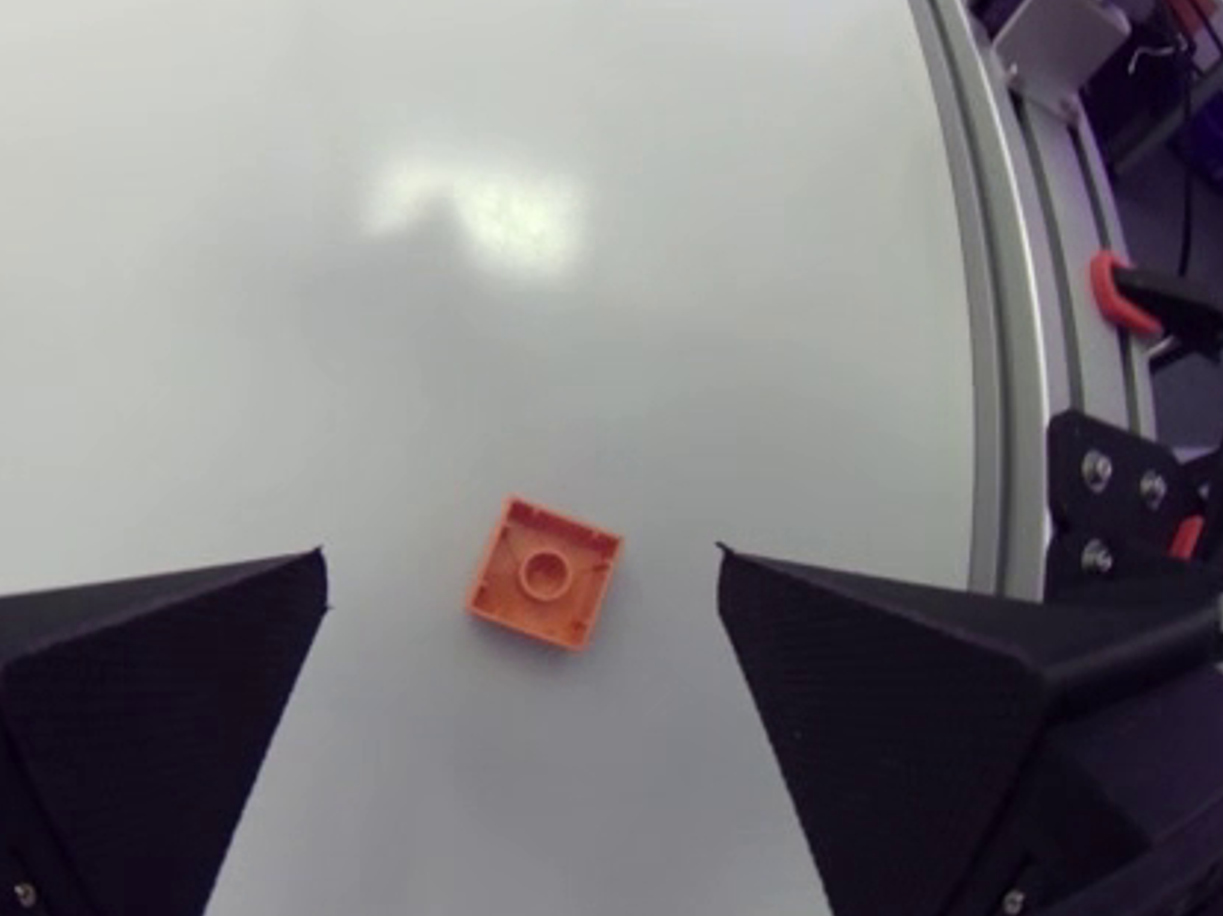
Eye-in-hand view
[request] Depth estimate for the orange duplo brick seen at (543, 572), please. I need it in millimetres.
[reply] Approx. 171 millimetres
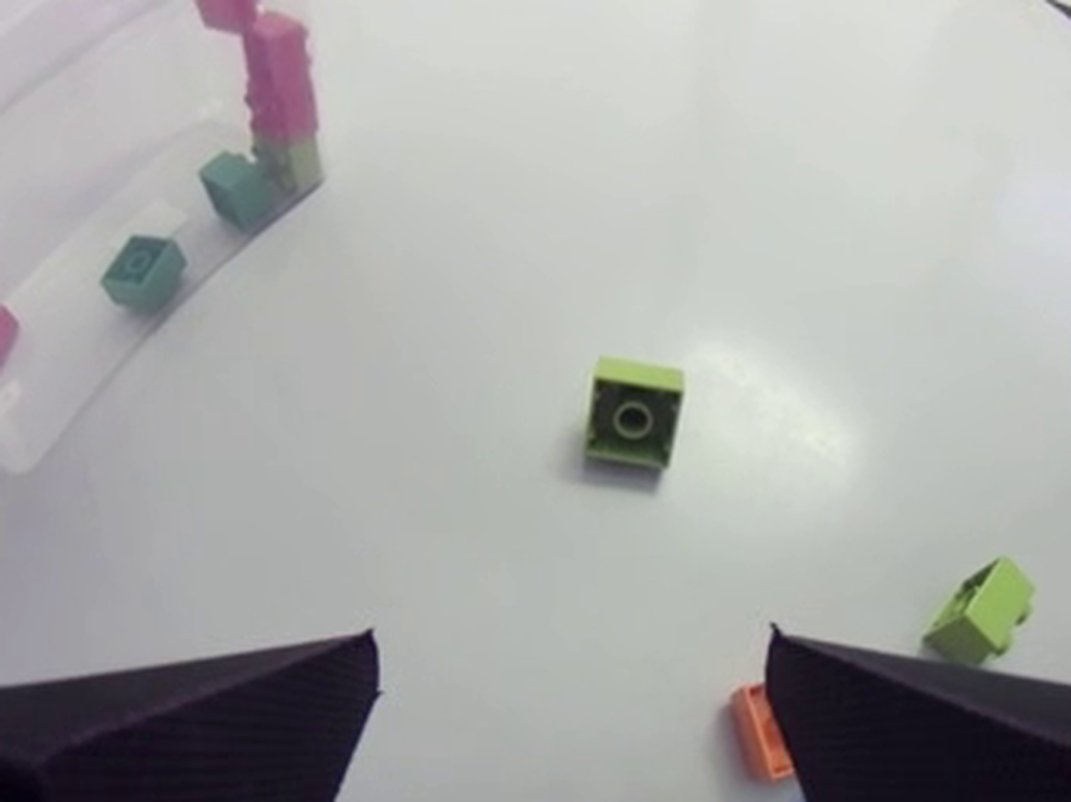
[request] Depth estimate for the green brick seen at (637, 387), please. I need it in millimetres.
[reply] Approx. 242 millimetres
